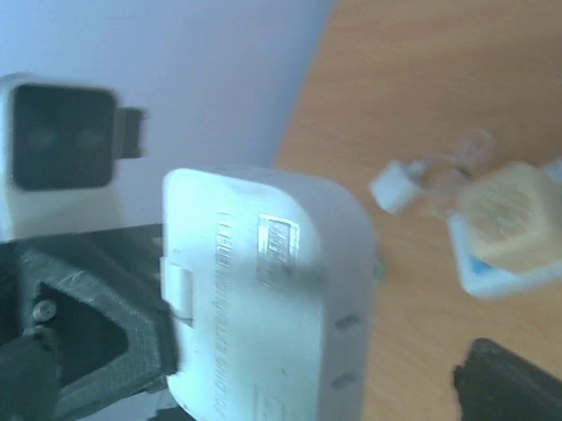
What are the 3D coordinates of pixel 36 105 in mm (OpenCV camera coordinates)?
(-93, -40, 170)

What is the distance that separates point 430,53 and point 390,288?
0.953 ft

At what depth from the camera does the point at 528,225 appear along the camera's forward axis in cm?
30.9

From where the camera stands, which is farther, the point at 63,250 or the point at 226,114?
the point at 226,114

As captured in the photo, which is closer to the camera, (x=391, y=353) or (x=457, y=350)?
(x=457, y=350)

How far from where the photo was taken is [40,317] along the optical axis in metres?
0.156

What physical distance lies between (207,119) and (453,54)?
37.8cm

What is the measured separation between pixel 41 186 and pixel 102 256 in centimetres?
5.5

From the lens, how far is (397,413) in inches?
17.53

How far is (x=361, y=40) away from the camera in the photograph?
70.4 cm

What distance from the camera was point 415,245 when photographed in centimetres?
49.5

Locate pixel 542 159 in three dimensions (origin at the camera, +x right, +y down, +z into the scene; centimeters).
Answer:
(22.8, -4.4, 41.4)

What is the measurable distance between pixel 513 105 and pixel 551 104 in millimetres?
37

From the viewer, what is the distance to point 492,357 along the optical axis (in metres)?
0.084

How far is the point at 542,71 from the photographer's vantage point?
1.443 ft

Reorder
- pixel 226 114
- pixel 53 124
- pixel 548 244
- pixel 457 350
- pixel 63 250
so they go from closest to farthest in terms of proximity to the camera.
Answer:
pixel 63 250 → pixel 53 124 → pixel 548 244 → pixel 457 350 → pixel 226 114

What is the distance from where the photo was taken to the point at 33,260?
0.155 metres

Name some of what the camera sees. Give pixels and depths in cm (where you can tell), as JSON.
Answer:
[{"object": "yellowish block", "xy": [518, 218], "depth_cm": 31.6}, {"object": "plug", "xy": [269, 330]}]
